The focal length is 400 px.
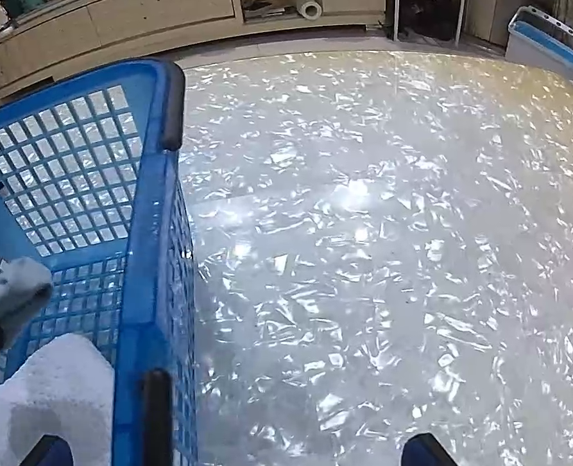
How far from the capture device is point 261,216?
11.29 inches

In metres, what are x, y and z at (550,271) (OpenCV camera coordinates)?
(0.200, 0.016, 0.248)

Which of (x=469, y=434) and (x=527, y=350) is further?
(x=527, y=350)

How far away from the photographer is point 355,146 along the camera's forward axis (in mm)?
334

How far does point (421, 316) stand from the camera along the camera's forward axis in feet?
0.753

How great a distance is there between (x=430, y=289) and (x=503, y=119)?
0.252m

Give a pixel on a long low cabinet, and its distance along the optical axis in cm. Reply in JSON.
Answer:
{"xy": [172, 9], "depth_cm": 133.0}

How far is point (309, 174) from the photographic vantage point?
31.3 cm

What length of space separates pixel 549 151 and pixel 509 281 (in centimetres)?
19.7

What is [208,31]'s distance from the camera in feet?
4.712

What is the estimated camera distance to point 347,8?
1440 millimetres

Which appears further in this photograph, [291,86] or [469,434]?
[291,86]

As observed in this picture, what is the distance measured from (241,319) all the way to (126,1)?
1516 millimetres

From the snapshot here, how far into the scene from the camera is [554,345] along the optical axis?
211mm

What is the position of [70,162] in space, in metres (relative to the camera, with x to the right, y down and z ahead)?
(-0.134, -0.052, 0.223)

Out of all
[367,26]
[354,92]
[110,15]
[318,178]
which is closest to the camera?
[318,178]

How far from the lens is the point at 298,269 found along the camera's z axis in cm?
25.5

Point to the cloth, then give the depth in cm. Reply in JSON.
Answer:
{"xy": [21, 285], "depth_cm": 12.8}

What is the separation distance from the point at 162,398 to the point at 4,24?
5.776 feet
